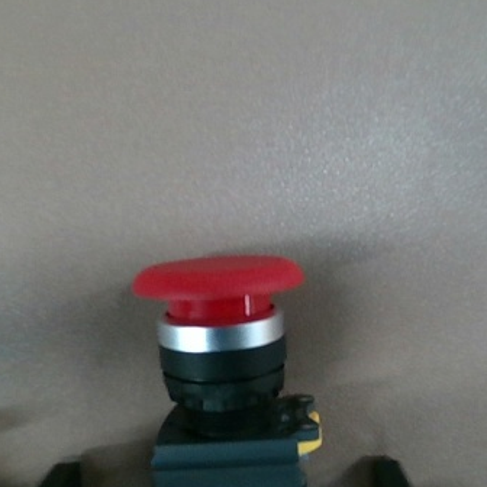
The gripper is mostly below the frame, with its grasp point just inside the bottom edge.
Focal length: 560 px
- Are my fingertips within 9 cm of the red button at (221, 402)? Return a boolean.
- true
